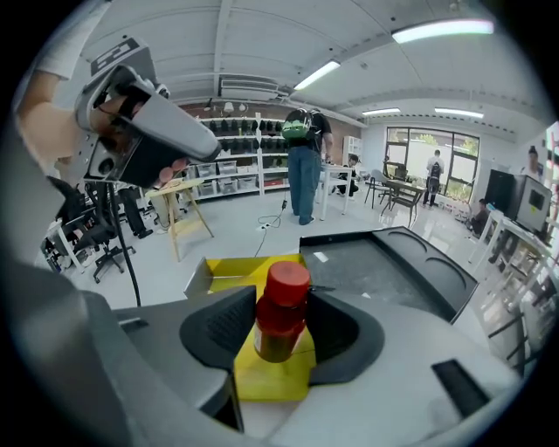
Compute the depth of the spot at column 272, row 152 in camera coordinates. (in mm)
3142mm
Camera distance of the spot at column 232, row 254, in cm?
133.8cm
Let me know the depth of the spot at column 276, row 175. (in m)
3.632m
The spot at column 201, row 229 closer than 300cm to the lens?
yes
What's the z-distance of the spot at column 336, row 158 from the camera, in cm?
452.9cm
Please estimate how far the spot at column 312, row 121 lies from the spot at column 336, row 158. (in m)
3.826m
